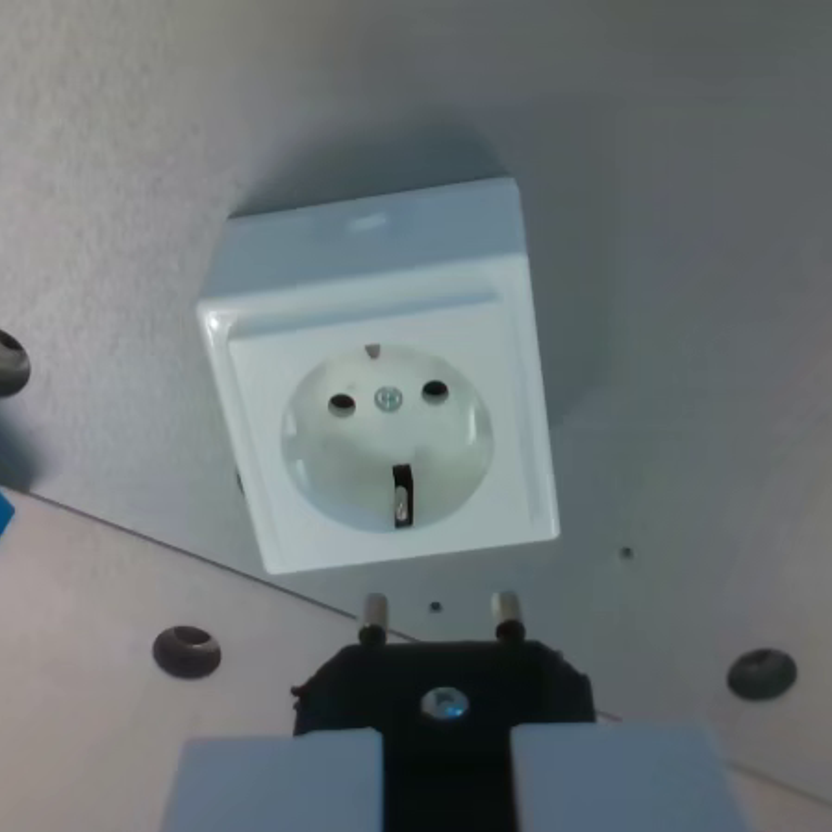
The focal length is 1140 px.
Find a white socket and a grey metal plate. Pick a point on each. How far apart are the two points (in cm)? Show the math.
White socket: at (367, 325), depth ≈ 20.1 cm
Grey metal plate: at (768, 184), depth ≈ 23.7 cm
Offset in the image plane ≈ 8.8 cm
Depth offset = 23.7 - 20.1 = 3.6 cm
Straight-line distance = √(offset in the image plane² + depth offset²) = √(8.8² + 3.6²) = 9.5 cm
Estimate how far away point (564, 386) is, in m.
0.26
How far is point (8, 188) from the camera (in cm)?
24.2
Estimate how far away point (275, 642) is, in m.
0.30
